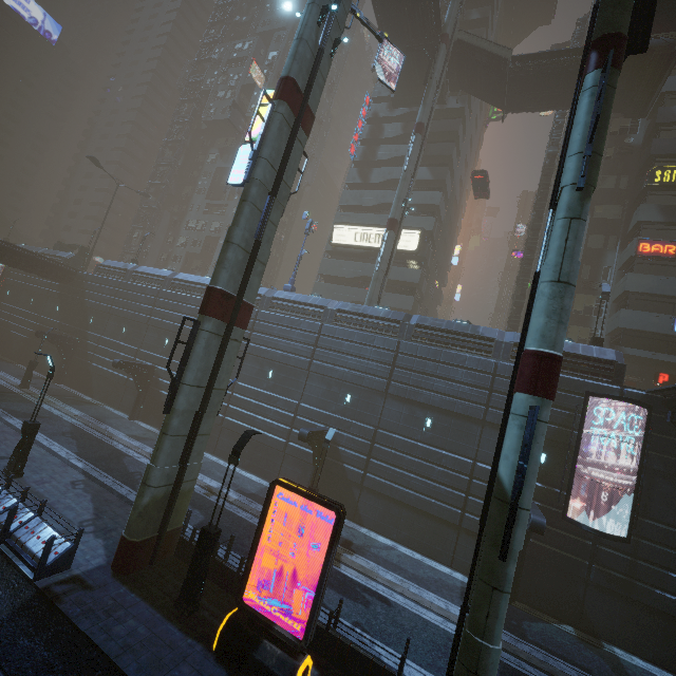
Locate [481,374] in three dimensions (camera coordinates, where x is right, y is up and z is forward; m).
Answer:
(8.55, -2.18, 20.19)

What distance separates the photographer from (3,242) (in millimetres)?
33188

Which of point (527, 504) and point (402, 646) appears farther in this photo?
point (402, 646)

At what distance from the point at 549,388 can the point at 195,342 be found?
11.0m

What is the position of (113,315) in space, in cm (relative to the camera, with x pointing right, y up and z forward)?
(-2293, 232, 3453)

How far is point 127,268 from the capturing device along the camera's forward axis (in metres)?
35.9

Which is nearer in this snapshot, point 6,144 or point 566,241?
point 566,241

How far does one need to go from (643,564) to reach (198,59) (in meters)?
83.2

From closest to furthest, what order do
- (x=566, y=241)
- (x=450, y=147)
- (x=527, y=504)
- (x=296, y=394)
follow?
1. (x=527, y=504)
2. (x=566, y=241)
3. (x=296, y=394)
4. (x=450, y=147)

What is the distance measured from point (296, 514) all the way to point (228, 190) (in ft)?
169

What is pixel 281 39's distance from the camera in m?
51.5

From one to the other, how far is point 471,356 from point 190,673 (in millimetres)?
18457

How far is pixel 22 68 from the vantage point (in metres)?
74.1

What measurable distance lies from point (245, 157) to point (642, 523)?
24.8 m

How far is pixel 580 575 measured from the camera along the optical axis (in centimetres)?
1650

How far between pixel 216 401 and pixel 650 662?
73.5ft

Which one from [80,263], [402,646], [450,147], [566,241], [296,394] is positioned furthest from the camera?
[80,263]

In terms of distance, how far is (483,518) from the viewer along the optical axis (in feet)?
28.5

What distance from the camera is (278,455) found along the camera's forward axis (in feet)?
79.4

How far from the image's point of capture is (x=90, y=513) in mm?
14195

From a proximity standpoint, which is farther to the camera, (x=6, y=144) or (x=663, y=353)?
(x=6, y=144)

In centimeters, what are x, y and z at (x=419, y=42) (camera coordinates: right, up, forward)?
(772, 2783, 3186)

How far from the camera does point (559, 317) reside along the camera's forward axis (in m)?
8.15
